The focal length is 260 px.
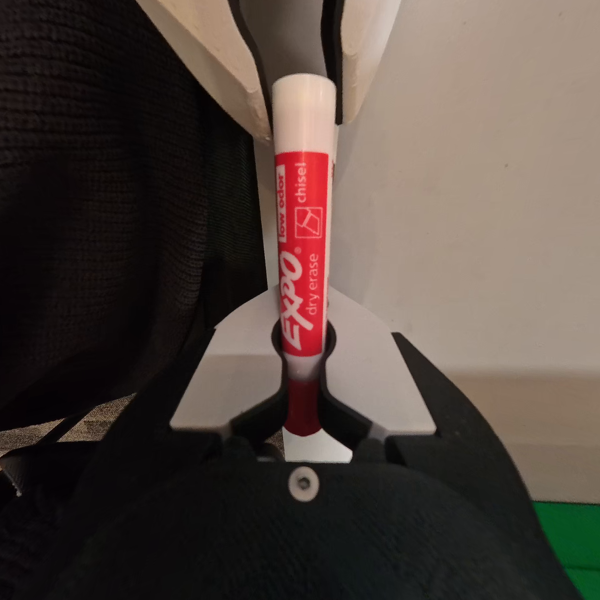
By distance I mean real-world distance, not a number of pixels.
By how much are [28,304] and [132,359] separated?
0.098 meters

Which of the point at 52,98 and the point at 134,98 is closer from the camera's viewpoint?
the point at 52,98

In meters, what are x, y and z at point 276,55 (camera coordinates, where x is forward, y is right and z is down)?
(0.142, -0.013, -0.131)

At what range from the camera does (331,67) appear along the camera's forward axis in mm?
74

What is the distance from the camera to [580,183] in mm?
147

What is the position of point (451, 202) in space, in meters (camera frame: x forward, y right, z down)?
(0.158, 0.092, -0.059)

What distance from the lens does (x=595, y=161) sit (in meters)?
0.143

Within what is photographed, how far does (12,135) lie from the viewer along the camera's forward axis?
0.114m

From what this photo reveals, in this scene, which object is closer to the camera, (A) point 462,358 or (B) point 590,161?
(B) point 590,161

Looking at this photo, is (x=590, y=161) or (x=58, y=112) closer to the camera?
(x=58, y=112)

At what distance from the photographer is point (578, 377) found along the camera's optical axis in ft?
0.618

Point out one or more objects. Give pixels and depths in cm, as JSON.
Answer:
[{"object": "red-and-white marker", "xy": [302, 240], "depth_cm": 8.0}]

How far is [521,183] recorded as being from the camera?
151 millimetres

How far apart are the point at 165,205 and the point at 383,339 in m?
0.163

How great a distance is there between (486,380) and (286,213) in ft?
0.680

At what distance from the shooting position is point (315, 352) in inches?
3.71

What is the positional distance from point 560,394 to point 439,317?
116 mm

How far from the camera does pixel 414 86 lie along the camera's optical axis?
14.1 centimetres
